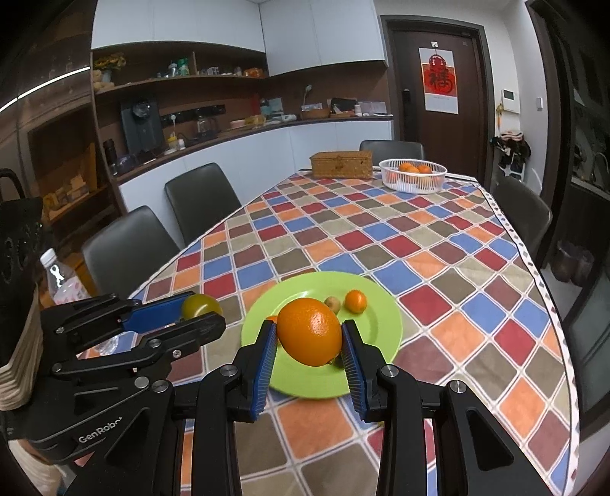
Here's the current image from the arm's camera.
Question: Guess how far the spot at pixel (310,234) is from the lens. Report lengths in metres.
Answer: ~0.553 m.

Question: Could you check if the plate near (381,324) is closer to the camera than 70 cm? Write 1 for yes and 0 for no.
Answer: 1

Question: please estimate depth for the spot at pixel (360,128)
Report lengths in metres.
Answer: ~1.644 m.

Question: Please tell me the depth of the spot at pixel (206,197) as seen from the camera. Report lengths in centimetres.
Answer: ~108.0 cm.

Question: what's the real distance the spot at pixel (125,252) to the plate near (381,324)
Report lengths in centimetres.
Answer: ~89.7 cm.

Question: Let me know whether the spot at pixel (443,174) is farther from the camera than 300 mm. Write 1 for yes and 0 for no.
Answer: 1

